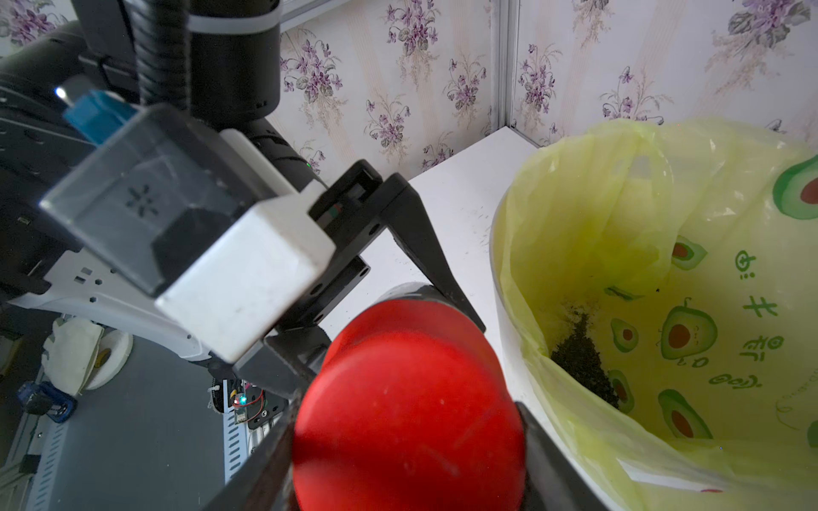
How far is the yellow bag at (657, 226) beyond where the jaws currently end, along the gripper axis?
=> Approx. 218 millimeters.
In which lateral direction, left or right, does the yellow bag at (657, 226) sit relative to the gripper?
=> Right.
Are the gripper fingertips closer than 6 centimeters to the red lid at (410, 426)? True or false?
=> True.
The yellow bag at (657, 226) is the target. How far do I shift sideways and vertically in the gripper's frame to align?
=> Right 252 millimeters / down 21 millimeters.
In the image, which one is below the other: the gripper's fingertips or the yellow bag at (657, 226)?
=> The gripper's fingertips.
